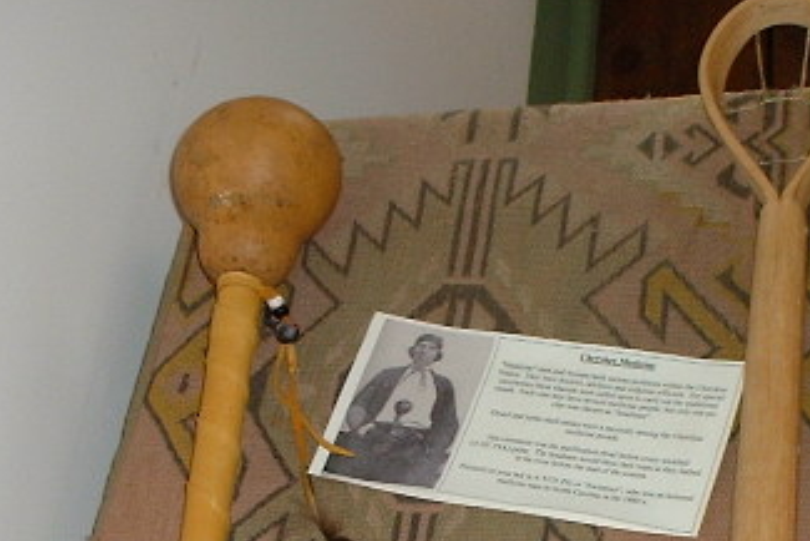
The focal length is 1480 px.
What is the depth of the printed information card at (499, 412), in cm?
92.7
